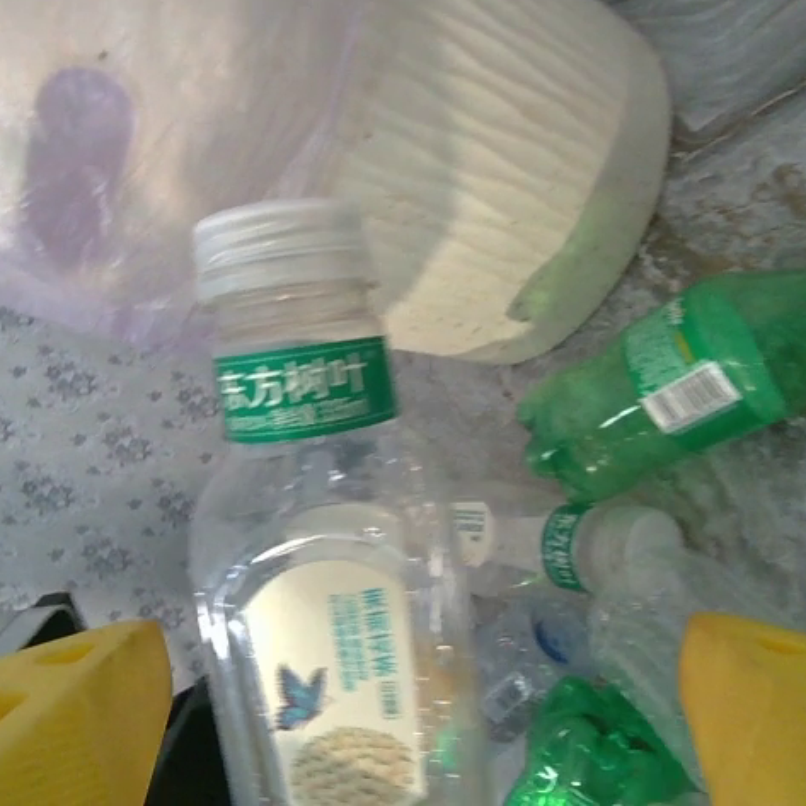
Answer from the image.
Suppose a person claims the barcode-labelled green bottle located at column 731, row 358 is closer to the lens than the small white-labelled bottle located at column 326, row 568. Is that person wrong or right?
=> wrong
In normalised coordinates running from -1 at the right edge to +1 at the left edge, is the barcode-labelled green bottle located at column 731, row 358's horizontal coordinate positive or negative?
=> negative
If the camera's far clipping plane were pulled steadily inward, which of the barcode-labelled green bottle located at column 731, row 358 or the small white-labelled bottle located at column 326, row 568 would get clipped first?
=> the barcode-labelled green bottle
